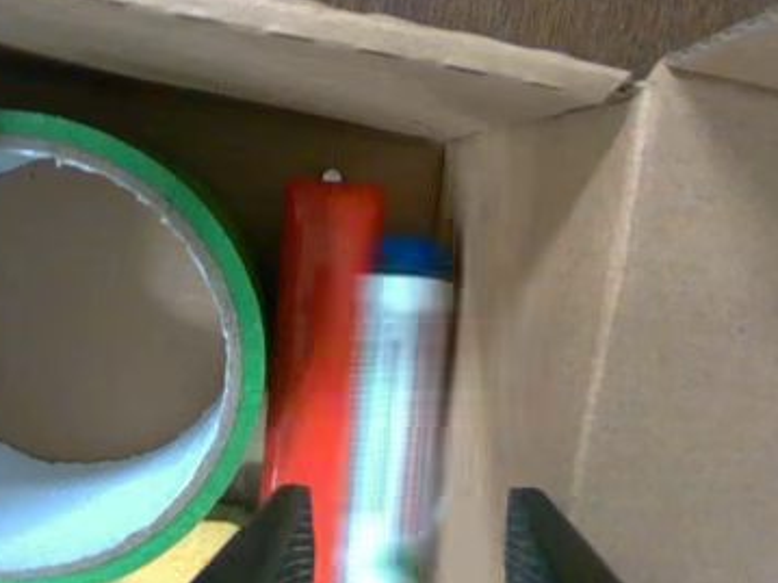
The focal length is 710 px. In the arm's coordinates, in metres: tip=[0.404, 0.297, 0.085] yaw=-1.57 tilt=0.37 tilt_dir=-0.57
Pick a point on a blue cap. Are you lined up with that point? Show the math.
Blue cap: at (415, 258)
Where the gripper would land: (357, 393)
Offset right in the picture: about 0.013 m
Offset up in the picture: about 0.028 m
Picture right, in the arm's axes = (cos(yaw), sin(yaw)) = (cos(-1.57), sin(-1.57)) = (0.001, -1.000)
Picture up, in the arm's axes = (-sin(yaw), cos(yaw)) = (1.000, 0.001)
Move = offset right * picture right + offset up * picture up = 0.013 * (0.001, -1.000) + 0.028 * (1.000, 0.001) = (0.028, -0.013) m
Goal = tip + move = (0.404, 0.297) + (0.028, -0.013) = (0.432, 0.284) m
Length of the move = sqrt(0.028^2 + (-0.013)^2) = 0.031 m
Lined up (within 0.02 m)? 0.031 >= 0.02, so no
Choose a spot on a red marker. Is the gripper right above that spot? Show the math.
Red marker: at (315, 371)
Where the gripper would land: (357, 393)
Offset right in the picture: about -0.009 m
Offset up in the picture: about 0.004 m
Picture right, in the arm's axes = (cos(yaw), sin(yaw)) = (cos(-1.57), sin(-1.57)) = (0.001, -1.000)
Picture up, in the arm's axes = (-sin(yaw), cos(yaw)) = (1.000, 0.001)
Move = offset right * picture right + offset up * picture up = -0.009 * (0.001, -1.000) + 0.004 * (1.000, 0.001) = (0.004, 0.009) m
Goal = tip + move = (0.404, 0.297) + (0.004, 0.009) = (0.408, 0.306) m
Length of the move = sqrt(0.004^2 + 0.009^2) = 0.010 m
Lined up (within 0.02 m)? 0.010 < 0.02, so yes
